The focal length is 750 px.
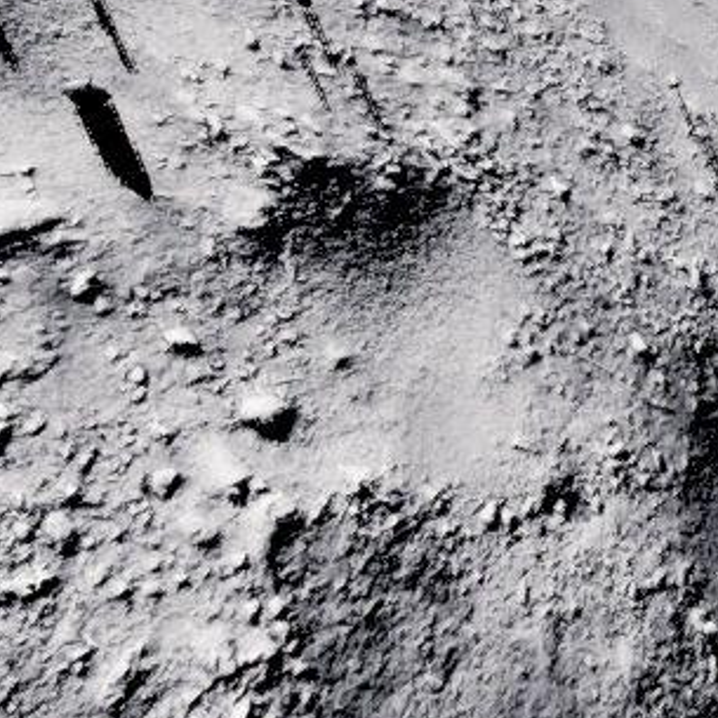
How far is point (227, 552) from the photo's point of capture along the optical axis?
116 cm

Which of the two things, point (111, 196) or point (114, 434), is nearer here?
point (114, 434)

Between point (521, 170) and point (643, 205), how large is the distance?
55cm

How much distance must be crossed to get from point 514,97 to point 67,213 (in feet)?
5.14

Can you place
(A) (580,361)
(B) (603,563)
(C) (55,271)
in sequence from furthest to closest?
(A) (580,361)
(B) (603,563)
(C) (55,271)

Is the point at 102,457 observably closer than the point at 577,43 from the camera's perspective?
Yes

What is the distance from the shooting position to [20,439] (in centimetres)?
106

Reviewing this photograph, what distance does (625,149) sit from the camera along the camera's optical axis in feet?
8.66

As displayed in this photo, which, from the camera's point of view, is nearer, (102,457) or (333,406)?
(102,457)

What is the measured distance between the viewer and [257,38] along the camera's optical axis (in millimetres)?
1820

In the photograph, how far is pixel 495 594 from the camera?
1.43 meters

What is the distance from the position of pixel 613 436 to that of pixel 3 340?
138cm

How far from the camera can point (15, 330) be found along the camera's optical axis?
1135 millimetres

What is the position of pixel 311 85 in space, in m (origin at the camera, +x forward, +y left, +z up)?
(1.85, 0.12, 0.66)

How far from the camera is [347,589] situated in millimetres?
1256

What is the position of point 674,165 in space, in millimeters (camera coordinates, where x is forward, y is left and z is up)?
(2809, -1098, 678)

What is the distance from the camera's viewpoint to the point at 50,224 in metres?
1.26

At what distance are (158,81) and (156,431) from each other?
2.63 ft

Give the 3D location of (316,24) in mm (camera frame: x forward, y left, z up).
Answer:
(1985, 120, 869)

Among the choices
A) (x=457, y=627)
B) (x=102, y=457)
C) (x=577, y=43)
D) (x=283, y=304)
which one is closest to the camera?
(x=102, y=457)

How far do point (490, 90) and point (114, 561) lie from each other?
72.1 inches

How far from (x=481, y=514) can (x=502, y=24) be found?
179 centimetres

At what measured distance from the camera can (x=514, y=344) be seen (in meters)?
1.82
